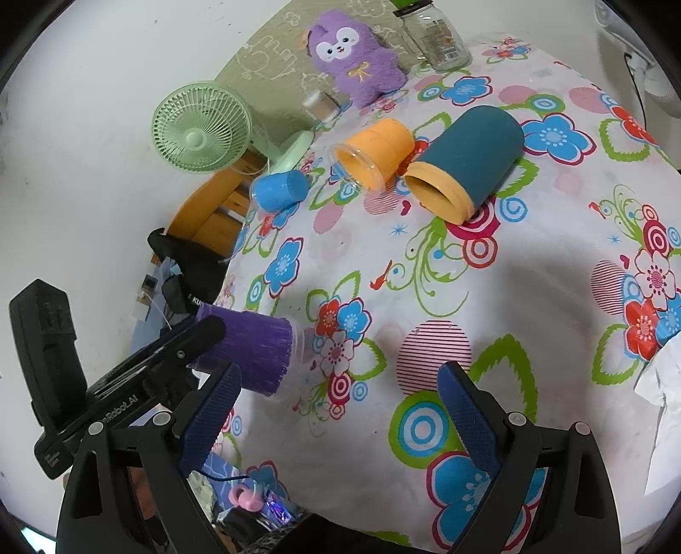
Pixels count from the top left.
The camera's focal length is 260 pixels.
Operator: How much more distant than point (451,434) is point (409,374)?
Robot: 0.040m
Operator: From the viewpoint of this shot, is point (462,340) under 0.21m away? (Y/N)
Robot: Y
Operator: Next, the distance between point (517,349) and point (340,236).
Robot: 0.222m
Operator: So how far away from us is point (517,349) in this picture?
Robot: 0.133m
Operator: How much is the distance from point (409,374) to point (451,434)?
Robot: 0.055m
Operator: Let me know the depth of point (464,432).
Robot: 0.082m
Operator: what depth is point (550,402) at
Robot: 0.105m
Operator: What's the range from the camera to point (340,236)?
Robot: 0.299m
